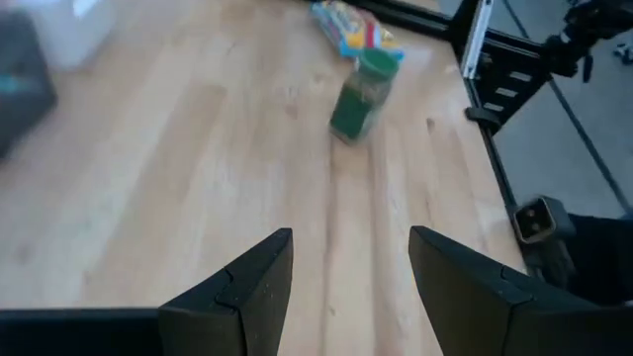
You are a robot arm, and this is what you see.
the green lid sideways correction (centimeters; count left as positive): -4.9
the green lid up/down offset (gripper frame) (centimeters; use signs: + is down): -5.3
